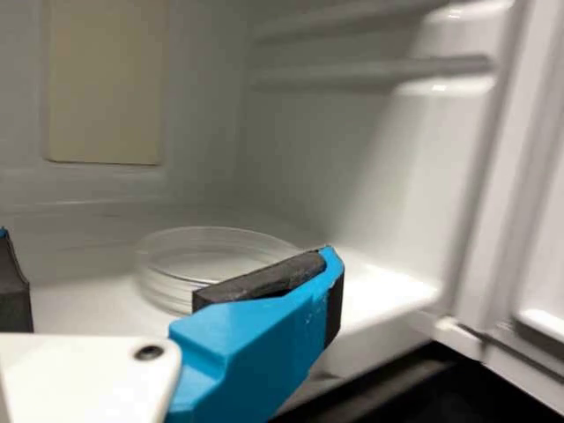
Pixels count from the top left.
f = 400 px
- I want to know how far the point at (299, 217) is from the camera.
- approximately 349 millimeters
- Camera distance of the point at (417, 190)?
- approximately 250 millimeters
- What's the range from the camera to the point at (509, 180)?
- approximately 215 millimeters
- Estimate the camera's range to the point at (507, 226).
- approximately 217 millimeters
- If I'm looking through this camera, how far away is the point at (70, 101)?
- approximately 329 millimeters
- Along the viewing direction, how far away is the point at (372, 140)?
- approximately 276 millimeters
